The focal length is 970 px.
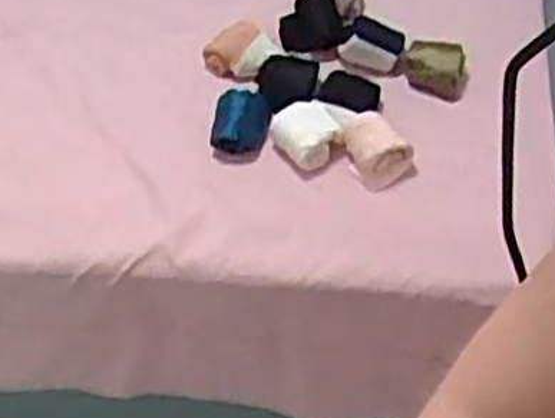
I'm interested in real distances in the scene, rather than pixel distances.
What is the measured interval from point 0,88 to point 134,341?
33.4 cm

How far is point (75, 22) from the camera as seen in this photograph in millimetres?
1177

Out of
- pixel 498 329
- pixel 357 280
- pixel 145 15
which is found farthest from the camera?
pixel 145 15

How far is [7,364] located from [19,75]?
345 millimetres

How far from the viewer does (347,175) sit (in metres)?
1.041

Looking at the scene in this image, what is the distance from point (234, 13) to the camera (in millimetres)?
1214

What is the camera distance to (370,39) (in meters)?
1.093

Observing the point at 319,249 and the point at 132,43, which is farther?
the point at 132,43

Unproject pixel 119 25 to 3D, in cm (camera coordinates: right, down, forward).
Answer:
(-18.9, -22.0, 115.0)

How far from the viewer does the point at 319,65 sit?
110.0cm

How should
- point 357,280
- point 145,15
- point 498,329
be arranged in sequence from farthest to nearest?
point 145,15
point 357,280
point 498,329

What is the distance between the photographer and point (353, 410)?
45.45 inches

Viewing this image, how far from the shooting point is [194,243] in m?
1.014

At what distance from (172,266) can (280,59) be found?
0.272 m

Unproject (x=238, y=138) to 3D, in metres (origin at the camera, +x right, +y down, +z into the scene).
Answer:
(-0.042, -0.077, 1.055)

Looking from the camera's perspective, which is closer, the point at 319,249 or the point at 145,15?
the point at 319,249

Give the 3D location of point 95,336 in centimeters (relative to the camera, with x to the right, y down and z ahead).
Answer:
(-20.7, 14.4, 111.5)

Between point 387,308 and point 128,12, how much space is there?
462 mm

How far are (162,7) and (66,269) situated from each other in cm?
34.5

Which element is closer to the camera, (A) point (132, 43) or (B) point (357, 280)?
(B) point (357, 280)

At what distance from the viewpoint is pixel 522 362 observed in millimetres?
369

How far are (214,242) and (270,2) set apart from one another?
1.198 ft

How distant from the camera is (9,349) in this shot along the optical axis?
1147 mm
